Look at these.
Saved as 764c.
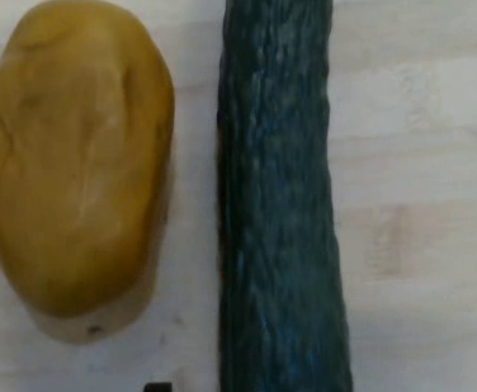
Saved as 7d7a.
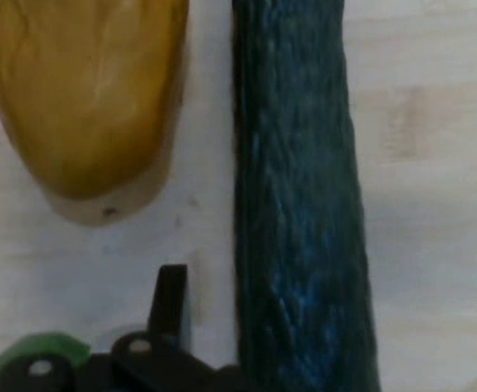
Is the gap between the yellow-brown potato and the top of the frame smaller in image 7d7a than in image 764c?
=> Yes
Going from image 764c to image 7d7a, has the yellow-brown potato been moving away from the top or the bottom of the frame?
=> The bottom
